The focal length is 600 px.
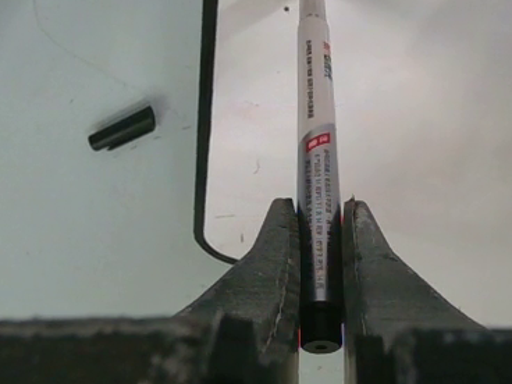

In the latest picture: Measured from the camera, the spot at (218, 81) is 25 cm away.
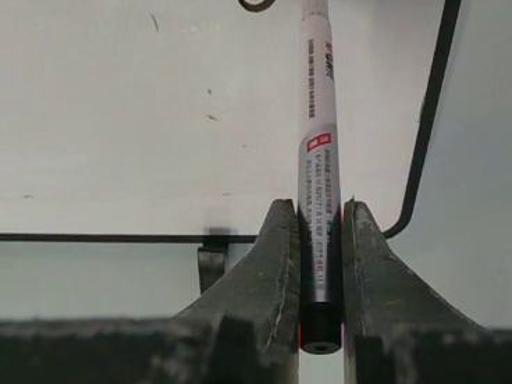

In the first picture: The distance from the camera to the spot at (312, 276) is 9 cm.
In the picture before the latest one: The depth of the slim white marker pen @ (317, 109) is 15 cm.
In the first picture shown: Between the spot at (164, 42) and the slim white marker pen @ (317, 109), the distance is 24 cm.
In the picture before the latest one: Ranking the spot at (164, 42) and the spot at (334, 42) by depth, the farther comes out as the spot at (164, 42).
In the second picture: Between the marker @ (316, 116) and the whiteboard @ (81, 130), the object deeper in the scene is the whiteboard.
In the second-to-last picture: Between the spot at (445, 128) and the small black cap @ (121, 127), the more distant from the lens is the small black cap @ (121, 127).
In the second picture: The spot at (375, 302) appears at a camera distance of 8 cm.
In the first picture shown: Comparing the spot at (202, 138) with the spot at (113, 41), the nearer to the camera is the spot at (202, 138).
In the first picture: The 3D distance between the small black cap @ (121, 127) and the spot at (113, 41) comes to 6 cm.
